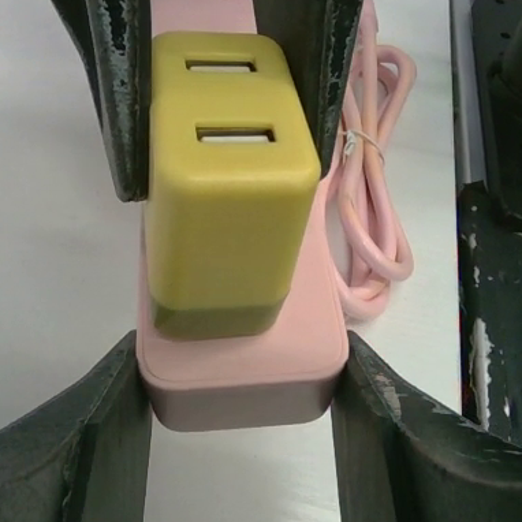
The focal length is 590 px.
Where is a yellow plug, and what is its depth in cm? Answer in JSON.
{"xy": [232, 146], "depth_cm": 8.8}
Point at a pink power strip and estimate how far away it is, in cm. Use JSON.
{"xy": [241, 381], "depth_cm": 11.5}
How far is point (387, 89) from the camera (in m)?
0.308
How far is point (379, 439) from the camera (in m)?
0.086
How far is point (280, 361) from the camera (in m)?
0.117
